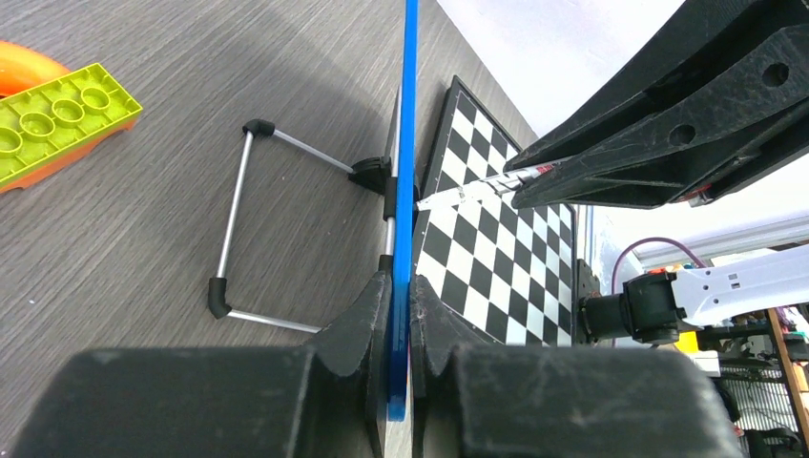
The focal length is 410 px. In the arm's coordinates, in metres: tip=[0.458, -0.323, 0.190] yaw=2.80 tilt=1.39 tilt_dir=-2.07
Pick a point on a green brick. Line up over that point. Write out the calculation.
Green brick: at (57, 119)
Going straight down, the gripper lands at: (226, 345)
Offset right in the image: about -0.118 m
Offset up in the image: about 0.092 m
Image right, in the arm's axes = (cos(yaw), sin(yaw)) = (cos(2.80), sin(2.80)) = (-0.942, 0.335)
Image up, in the arm's axes = (-sin(yaw), cos(yaw)) = (-0.335, -0.942)
Move = offset right * image right + offset up * image up = -0.118 * (-0.942, 0.335) + 0.092 * (-0.335, -0.942) = (0.080, -0.126) m
Target = tip + move = (0.458, -0.323) + (0.080, -0.126) = (0.538, -0.449) m
Length of the move = sqrt(0.080^2 + (-0.126)^2) = 0.149 m
Already lined up (within 0.02 m)? 0.149 >= 0.02, so no
